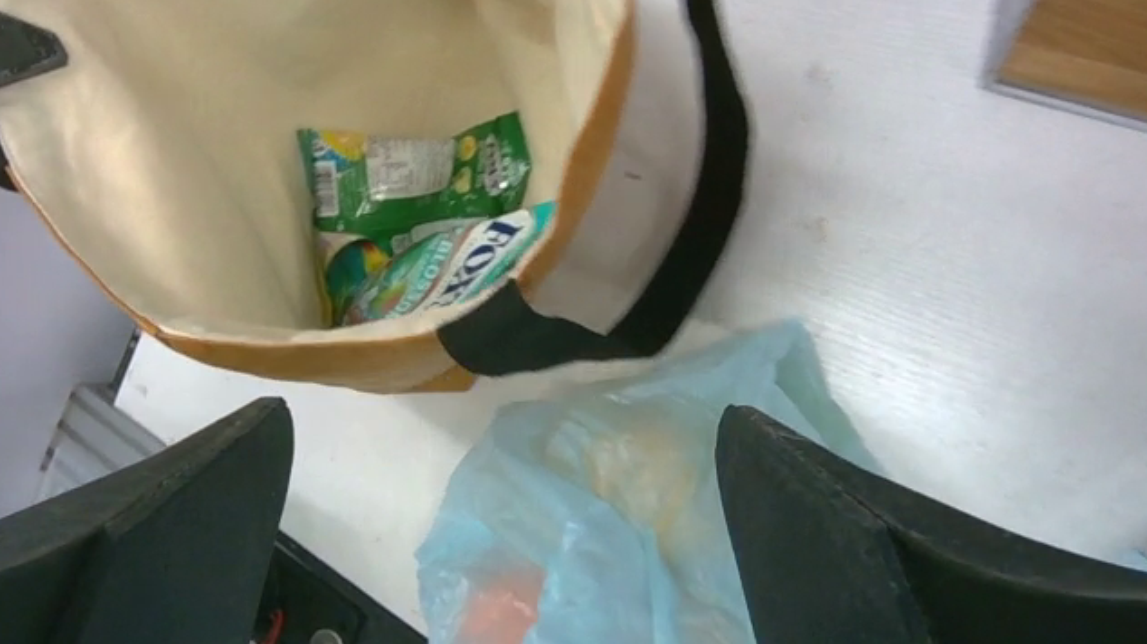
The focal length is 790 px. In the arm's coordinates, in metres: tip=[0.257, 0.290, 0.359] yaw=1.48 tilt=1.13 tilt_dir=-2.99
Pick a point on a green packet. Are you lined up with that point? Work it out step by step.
Green packet: pixel (397, 183)
Going straight down, the gripper lands at: (782, 453)
Offset right in the picture: about -0.223 m
Offset up in the picture: about 0.177 m
Picture right, in the arm's axes = (cos(yaw), sin(yaw)) = (cos(1.48), sin(1.48)) = (0.091, 0.996)
Picture up, in the arm's axes = (-sin(yaw), cos(yaw)) = (-0.996, 0.091)
Move = offset right * picture right + offset up * picture up = -0.223 * (0.091, 0.996) + 0.177 * (-0.996, 0.091) = (-0.197, -0.206) m
New position = tip + move = (0.257, 0.290) + (-0.197, -0.206) = (0.060, 0.084) m
Distance to move = sqrt((-0.197)^2 + (-0.206)^2) = 0.285 m
Lined up (within 0.02 m)? 0.285 >= 0.02, so no
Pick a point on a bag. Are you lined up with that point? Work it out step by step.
Bag: pixel (413, 9)
Going straight down, the gripper lands at: (782, 453)
Offset right in the picture: about -0.201 m
Offset up in the picture: about 0.287 m
Picture right, in the arm's axes = (cos(yaw), sin(yaw)) = (cos(1.48), sin(1.48)) = (0.091, 0.996)
Picture up, in the arm's axes = (-sin(yaw), cos(yaw)) = (-0.996, 0.091)
Move = offset right * picture right + offset up * picture up = -0.201 * (0.091, 0.996) + 0.287 * (-0.996, 0.091) = (-0.304, -0.174) m
New position = tip + move = (0.257, 0.290) + (-0.304, -0.174) = (-0.047, 0.116) m
Distance to move = sqrt((-0.304)^2 + (-0.174)^2) = 0.350 m
Lined up (within 0.02 m)? 0.350 >= 0.02, so no
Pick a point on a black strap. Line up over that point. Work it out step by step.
Black strap: pixel (503, 340)
Going straight down, the gripper lands at: (782, 453)
Offset right in the picture: about -0.051 m
Offset up in the picture: about 0.031 m
Picture right, in the arm's axes = (cos(yaw), sin(yaw)) = (cos(1.48), sin(1.48)) = (0.091, 0.996)
Picture up, in the arm's axes = (-sin(yaw), cos(yaw)) = (-0.996, 0.091)
Move = offset right * picture right + offset up * picture up = -0.051 * (0.091, 0.996) + 0.031 * (-0.996, 0.091) = (-0.036, -0.048) m
New position = tip + move = (0.257, 0.290) + (-0.036, -0.048) = (0.221, 0.242) m
Distance to move = sqrt((-0.036)^2 + (-0.048)^2) = 0.060 m
Lined up to begin with (within 0.02 m)? 0.060 >= 0.02, so no
